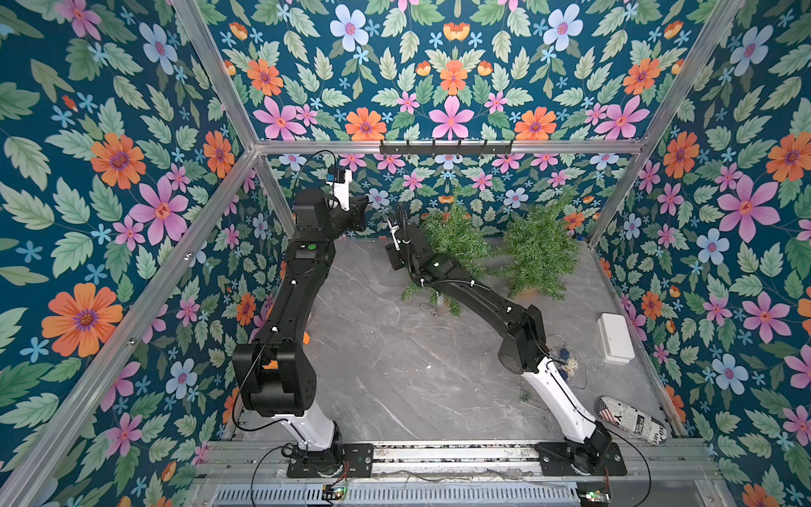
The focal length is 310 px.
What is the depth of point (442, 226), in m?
0.749
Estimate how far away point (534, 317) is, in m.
0.621
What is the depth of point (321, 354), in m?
0.939
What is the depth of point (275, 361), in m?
0.440
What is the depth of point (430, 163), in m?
1.017
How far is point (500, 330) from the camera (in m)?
0.613
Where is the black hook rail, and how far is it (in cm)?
(385, 150), 93.3 cm
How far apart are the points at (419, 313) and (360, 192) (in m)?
0.473
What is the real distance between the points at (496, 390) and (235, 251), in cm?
85.3
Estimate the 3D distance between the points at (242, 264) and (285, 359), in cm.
63.7
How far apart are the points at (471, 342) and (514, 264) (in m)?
0.279
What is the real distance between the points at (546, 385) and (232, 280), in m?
0.876
